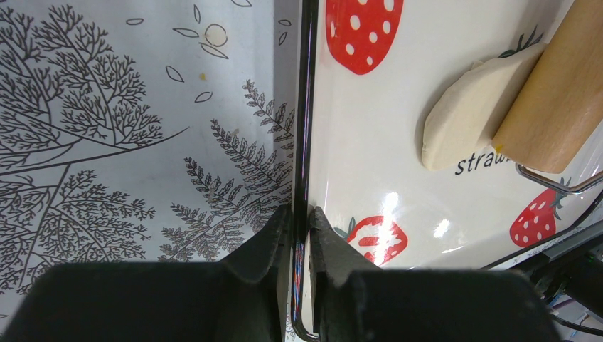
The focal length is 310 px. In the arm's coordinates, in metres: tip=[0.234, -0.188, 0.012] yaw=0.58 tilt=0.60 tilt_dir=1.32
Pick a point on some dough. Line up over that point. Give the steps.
Dough: pixel (471, 107)
Where the gripper would land: (298, 212)
Error right in the picture ≈ 0.102 m
Error up in the picture ≈ 0.042 m
Picture right, in the arm's axes = (cos(yaw), sin(yaw)) = (cos(0.58), sin(0.58)) = (0.836, 0.548)
Picture up, in the arm's axes = (-sin(yaw), cos(yaw)) = (-0.548, 0.836)
Move = error right × picture right + error up × picture up = 0.102 × (0.836, 0.548) + 0.042 × (-0.548, 0.836) = (0.062, 0.091) m
Target = tip + move = (0.234, -0.188) + (0.062, 0.091) = (0.296, -0.097) m
Length of the move = √(0.062² + 0.091²) = 0.110 m
Lined up before moving (within 0.02 m)? 0.110 ≥ 0.02, so no
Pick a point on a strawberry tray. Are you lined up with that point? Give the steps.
Strawberry tray: pixel (463, 215)
Where the gripper would land: (298, 212)
Error right in the picture ≈ 0.142 m
Error up in the picture ≈ -0.049 m
Picture right, in the arm's axes = (cos(yaw), sin(yaw)) = (cos(0.58), sin(0.58)) = (0.836, 0.548)
Picture up, in the arm's axes = (-sin(yaw), cos(yaw)) = (-0.548, 0.836)
Move = error right × picture right + error up × picture up = 0.142 × (0.836, 0.548) + (-0.049) × (-0.548, 0.836) = (0.146, 0.037) m
Target = tip + move = (0.234, -0.188) + (0.146, 0.037) = (0.380, -0.151) m
Length of the move = √(0.146² + 0.037²) = 0.151 m
Lined up (within 0.02 m)? 0.151 ≥ 0.02, so no
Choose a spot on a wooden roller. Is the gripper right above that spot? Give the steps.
Wooden roller: pixel (553, 117)
Where the gripper would land: (298, 212)
Error right in the picture ≈ 0.139 m
Error up in the picture ≈ 0.038 m
Picture right, in the arm's axes = (cos(yaw), sin(yaw)) = (cos(0.58), sin(0.58)) = (0.836, 0.548)
Picture up, in the arm's axes = (-sin(yaw), cos(yaw)) = (-0.548, 0.836)
Move = error right × picture right + error up × picture up = 0.139 × (0.836, 0.548) + 0.038 × (-0.548, 0.836) = (0.095, 0.108) m
Target = tip + move = (0.234, -0.188) + (0.095, 0.108) = (0.329, -0.080) m
Length of the move = √(0.095² + 0.108²) = 0.144 m
Lined up (within 0.02 m)? 0.144 ≥ 0.02, so no
